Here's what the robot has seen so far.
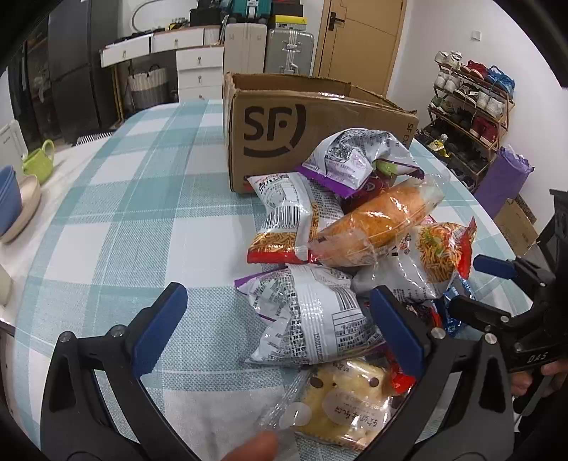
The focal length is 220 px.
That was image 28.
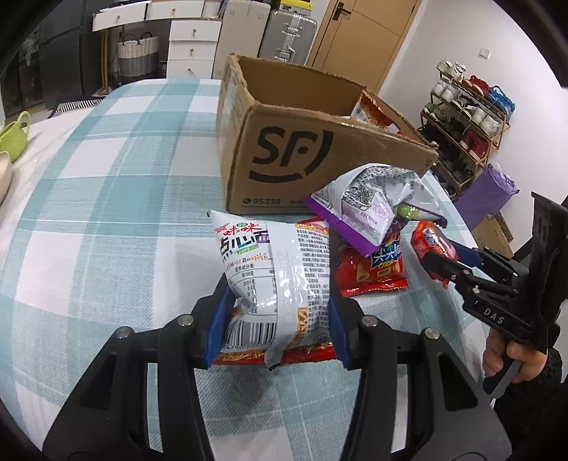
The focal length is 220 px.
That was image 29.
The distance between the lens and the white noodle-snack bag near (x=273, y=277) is 3.7 in.
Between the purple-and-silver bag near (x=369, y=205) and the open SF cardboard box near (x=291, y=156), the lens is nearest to the purple-and-silver bag.
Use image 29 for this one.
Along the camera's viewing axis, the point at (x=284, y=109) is 4.5 in out.
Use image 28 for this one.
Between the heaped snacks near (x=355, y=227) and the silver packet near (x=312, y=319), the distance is 2.2 in.
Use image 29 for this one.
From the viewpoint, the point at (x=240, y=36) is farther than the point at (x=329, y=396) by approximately 37.2 in.
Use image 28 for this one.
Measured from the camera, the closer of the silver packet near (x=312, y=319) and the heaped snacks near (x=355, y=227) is the silver packet.
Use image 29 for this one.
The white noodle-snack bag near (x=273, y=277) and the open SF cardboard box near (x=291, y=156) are 3.3 in apart.
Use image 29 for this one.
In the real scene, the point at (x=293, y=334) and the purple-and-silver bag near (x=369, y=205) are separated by 3.2 in, point to point.
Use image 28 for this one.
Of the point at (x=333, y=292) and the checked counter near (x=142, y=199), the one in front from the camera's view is the point at (x=333, y=292).
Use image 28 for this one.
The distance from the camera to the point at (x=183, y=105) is 17.2 in.
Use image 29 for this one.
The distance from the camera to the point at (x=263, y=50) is 46.4 in.
